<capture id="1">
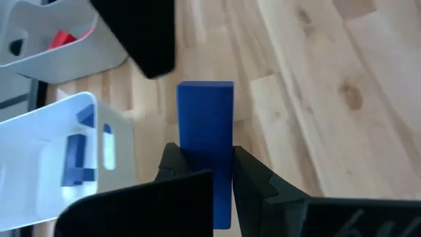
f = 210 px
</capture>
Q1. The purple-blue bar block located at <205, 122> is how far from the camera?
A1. 90 mm, roughly.

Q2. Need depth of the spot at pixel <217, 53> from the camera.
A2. Approximately 318 mm.

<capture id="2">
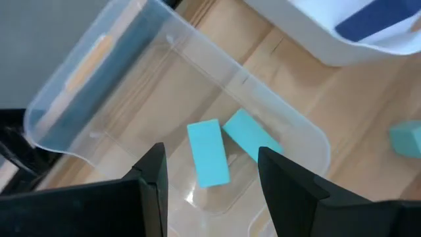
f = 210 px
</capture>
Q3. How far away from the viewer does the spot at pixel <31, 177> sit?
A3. About 211 mm from the camera.

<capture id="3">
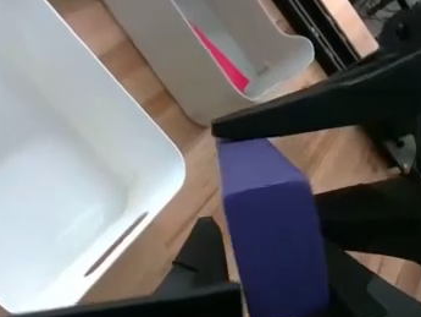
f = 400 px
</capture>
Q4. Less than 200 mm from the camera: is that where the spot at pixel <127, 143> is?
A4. no

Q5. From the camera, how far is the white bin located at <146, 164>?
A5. About 314 mm from the camera.

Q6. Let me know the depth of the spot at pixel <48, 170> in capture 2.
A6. Close to 236 mm.

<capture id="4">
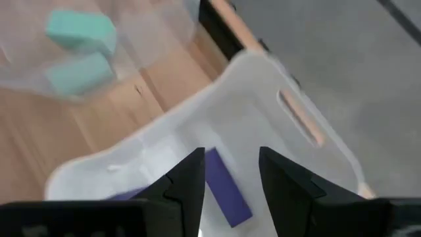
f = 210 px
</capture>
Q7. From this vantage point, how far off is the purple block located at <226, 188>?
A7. About 210 mm.

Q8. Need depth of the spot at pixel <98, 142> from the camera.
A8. That's 233 mm.

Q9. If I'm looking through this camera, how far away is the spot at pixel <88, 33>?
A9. Close to 226 mm.

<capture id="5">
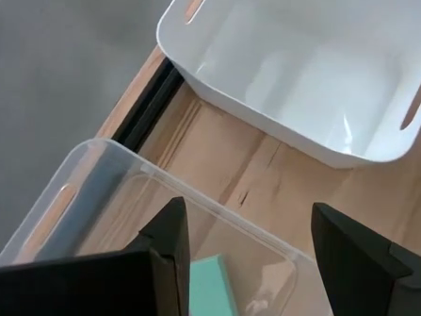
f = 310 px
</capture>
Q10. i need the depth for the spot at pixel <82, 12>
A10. I'd estimate 1230 mm.

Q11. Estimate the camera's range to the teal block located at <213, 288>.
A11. 230 mm from the camera.

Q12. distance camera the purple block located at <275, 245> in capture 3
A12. I'd estimate 75 mm.

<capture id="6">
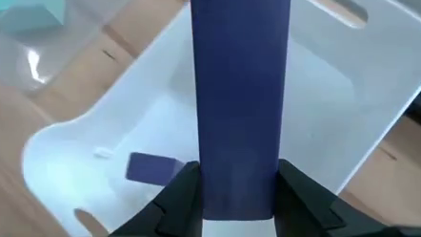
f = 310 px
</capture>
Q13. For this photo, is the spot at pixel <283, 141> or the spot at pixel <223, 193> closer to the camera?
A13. The spot at pixel <223, 193> is in front.

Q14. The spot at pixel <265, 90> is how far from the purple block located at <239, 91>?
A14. About 7 mm apart.

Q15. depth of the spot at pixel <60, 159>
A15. Somewhere near 178 mm.

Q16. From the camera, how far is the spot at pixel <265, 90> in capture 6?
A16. The spot at pixel <265, 90> in capture 6 sits about 82 mm away.

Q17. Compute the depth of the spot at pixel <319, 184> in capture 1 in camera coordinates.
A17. Roughly 229 mm from the viewpoint.

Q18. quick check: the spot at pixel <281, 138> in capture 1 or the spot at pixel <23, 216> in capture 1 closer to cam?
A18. The spot at pixel <281, 138> in capture 1, it seems.

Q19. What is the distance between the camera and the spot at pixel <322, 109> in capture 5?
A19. 277 mm from the camera.

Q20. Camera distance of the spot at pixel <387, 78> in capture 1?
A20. Roughly 240 mm from the viewpoint.

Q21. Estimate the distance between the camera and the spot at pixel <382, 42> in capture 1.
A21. Roughly 253 mm from the viewpoint.

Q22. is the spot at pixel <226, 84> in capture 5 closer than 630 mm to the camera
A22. yes

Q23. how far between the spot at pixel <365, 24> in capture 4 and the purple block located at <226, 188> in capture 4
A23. The distance is about 1529 mm.

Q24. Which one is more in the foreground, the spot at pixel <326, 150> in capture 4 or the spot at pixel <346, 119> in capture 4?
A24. That's the spot at pixel <326, 150> in capture 4.

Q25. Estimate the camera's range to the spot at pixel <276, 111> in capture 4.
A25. Depth: 209 mm.

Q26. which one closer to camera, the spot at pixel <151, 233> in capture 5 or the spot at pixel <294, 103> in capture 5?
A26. The spot at pixel <151, 233> in capture 5 is nearer.

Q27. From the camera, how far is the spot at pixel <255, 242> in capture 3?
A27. Roughly 75 mm from the viewpoint.

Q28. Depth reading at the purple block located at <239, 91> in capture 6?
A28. Approximately 82 mm.

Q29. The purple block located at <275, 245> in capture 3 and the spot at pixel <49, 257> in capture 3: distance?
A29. Best guess: 258 mm.

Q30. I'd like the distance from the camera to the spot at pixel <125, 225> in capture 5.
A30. Roughly 283 mm.

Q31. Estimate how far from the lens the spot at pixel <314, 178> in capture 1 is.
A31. Its depth is about 232 mm.

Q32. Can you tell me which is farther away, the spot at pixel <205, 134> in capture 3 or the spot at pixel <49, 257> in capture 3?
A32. I'd go with the spot at pixel <205, 134> in capture 3.

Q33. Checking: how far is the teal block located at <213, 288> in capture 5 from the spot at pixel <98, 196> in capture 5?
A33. roughly 130 mm

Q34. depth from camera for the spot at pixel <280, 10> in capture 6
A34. Roughly 74 mm from the viewpoint.

